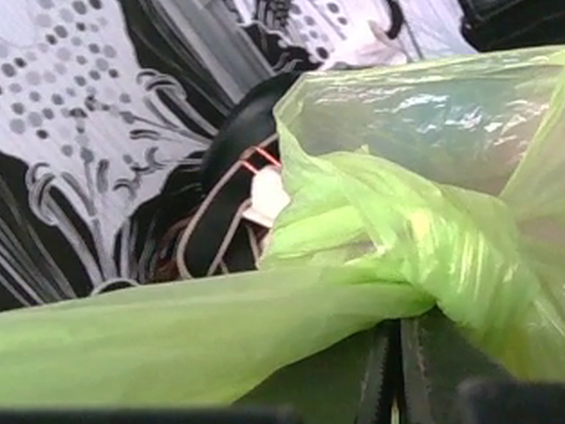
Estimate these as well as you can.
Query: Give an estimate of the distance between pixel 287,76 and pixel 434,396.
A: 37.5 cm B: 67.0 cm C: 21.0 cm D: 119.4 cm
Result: B
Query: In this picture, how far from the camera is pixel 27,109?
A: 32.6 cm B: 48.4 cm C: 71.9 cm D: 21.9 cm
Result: C
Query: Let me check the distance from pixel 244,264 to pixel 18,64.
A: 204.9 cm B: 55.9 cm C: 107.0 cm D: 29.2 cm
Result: D
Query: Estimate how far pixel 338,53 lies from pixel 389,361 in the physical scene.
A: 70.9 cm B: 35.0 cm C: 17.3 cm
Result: A
